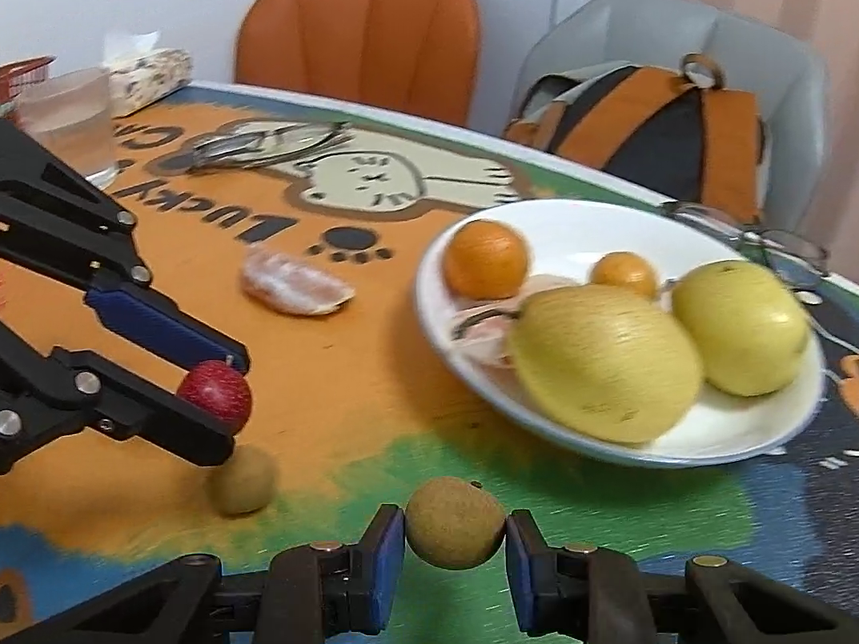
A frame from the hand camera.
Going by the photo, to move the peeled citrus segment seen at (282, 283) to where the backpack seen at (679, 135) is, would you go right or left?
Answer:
right
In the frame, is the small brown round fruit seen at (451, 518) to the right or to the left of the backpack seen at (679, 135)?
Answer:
left
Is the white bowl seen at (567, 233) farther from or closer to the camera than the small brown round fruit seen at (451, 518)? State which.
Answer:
farther
